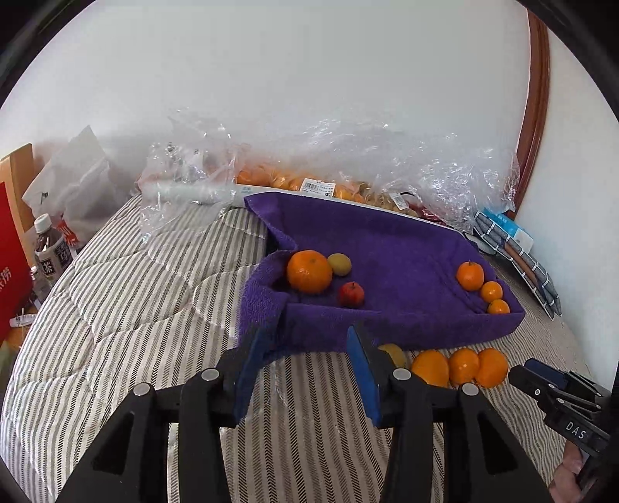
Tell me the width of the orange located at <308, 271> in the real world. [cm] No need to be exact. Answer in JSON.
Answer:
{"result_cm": 4}
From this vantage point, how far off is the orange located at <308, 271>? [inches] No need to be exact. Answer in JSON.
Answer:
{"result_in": 8}
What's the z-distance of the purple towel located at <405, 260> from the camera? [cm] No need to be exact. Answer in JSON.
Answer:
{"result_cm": 29}
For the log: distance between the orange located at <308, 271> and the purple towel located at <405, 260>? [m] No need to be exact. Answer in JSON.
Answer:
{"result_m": 0.16}
